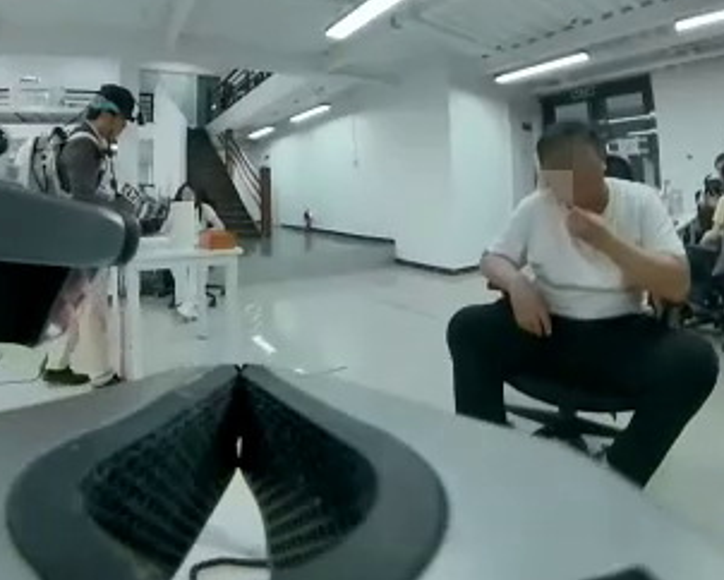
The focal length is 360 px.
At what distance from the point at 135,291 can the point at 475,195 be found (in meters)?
4.264

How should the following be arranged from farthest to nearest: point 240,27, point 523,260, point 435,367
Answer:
1. point 240,27
2. point 435,367
3. point 523,260

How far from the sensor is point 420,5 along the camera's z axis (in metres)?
2.653

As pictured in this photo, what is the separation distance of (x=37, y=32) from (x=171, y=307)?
317.8cm

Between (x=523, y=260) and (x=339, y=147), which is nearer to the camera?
(x=523, y=260)

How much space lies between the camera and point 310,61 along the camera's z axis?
369.0 centimetres

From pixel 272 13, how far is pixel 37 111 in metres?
2.439

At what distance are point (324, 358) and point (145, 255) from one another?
52.24 inches

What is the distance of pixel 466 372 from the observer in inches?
49.81

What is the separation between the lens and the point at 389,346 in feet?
8.700

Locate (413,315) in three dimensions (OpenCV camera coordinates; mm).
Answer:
(446, 221, 3306)

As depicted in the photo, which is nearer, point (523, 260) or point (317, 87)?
point (523, 260)

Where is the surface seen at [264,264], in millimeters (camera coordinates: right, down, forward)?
(-1139, -276, 4220)

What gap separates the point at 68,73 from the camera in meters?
3.257

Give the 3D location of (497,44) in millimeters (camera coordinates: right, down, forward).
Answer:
(1849, -2829, 3842)

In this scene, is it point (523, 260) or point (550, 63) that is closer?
point (523, 260)

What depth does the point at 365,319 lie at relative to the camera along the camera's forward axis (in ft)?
10.361

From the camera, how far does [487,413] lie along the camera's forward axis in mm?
1265

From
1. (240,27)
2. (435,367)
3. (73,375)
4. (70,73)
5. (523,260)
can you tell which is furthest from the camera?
(70,73)

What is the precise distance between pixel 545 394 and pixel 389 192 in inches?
168.74

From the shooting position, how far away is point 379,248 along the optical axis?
17.369ft

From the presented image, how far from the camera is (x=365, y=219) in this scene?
5616 mm

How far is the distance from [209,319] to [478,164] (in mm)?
3759
